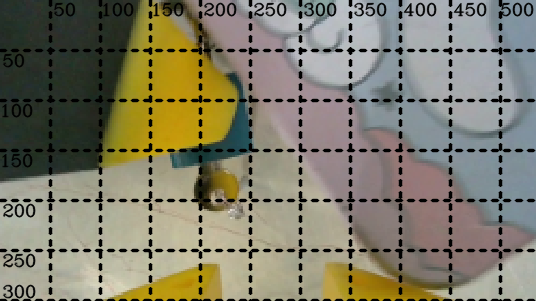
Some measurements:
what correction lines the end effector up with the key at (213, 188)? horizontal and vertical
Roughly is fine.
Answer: 18 mm left, then 13 mm up
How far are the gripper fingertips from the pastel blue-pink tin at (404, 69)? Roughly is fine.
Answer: 62 mm
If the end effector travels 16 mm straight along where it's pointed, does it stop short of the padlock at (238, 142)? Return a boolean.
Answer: true
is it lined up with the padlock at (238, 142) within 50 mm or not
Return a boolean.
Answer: true
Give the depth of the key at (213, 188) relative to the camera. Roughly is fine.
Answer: 110 mm
